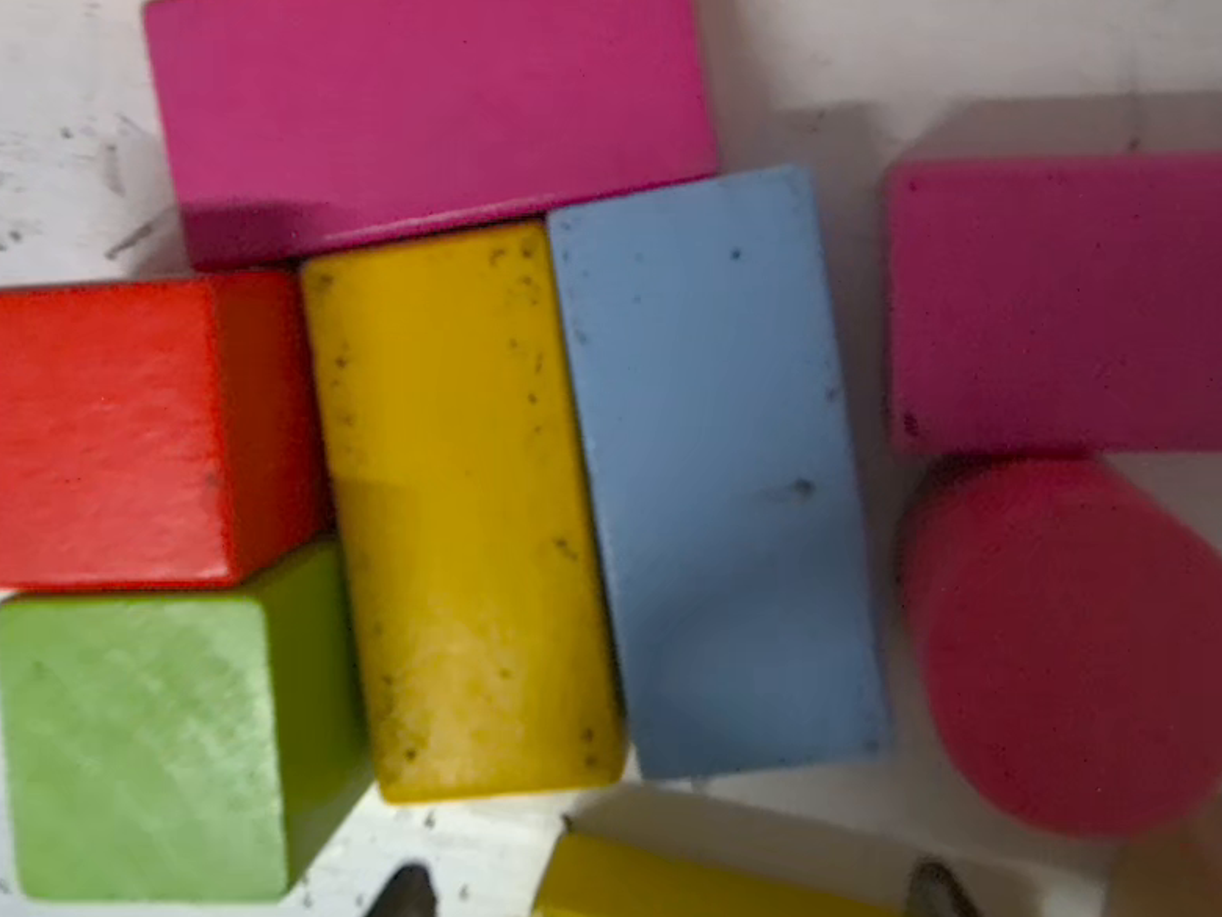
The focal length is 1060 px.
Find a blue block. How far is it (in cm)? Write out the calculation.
Position in the image: (694, 267)
Edges: (676, 187), (770, 766)
Span in the image = √((770 - 676)² + (766 - 187)²) = 587 px
Real span ≈ 5.9 cm
Depth = focal length · real span / span in the image = 1060 · 5.9 / 587 = 10.7 cm
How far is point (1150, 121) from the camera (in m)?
0.12
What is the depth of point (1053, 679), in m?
0.10
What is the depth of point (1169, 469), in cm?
12.1
